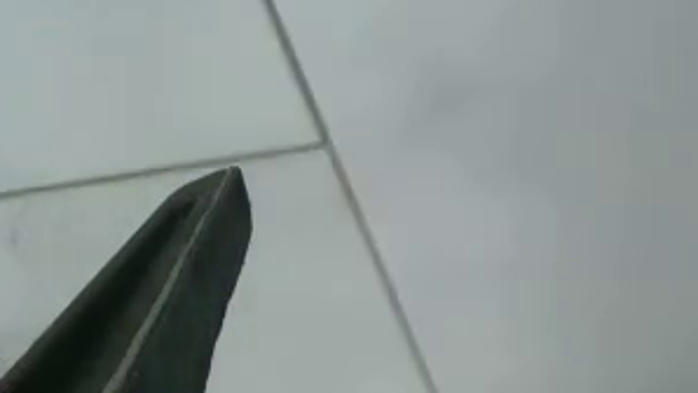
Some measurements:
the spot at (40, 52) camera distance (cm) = 24.2
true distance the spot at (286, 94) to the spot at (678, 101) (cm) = 12.6
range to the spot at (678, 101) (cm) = 23.9
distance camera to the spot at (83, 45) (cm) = 23.9
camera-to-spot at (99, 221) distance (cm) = 30.0
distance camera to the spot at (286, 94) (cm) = 24.7
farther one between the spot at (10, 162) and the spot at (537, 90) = spot at (10, 162)
